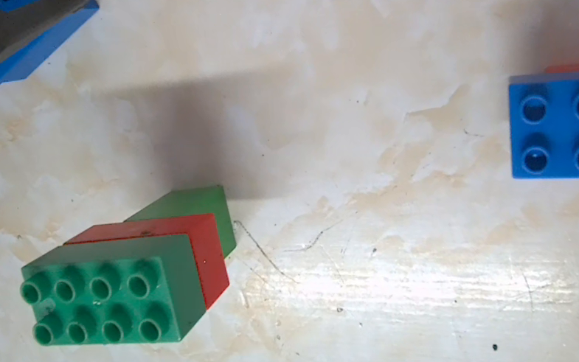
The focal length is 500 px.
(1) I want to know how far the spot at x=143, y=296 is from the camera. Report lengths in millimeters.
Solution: 181 mm
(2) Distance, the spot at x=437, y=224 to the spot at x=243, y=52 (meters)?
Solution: 0.117 m
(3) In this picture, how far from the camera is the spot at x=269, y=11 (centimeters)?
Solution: 22.3 cm
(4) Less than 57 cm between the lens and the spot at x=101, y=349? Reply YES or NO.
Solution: YES
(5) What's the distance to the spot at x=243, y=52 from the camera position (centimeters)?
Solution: 23.3 cm
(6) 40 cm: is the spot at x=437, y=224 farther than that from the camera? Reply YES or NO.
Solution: NO
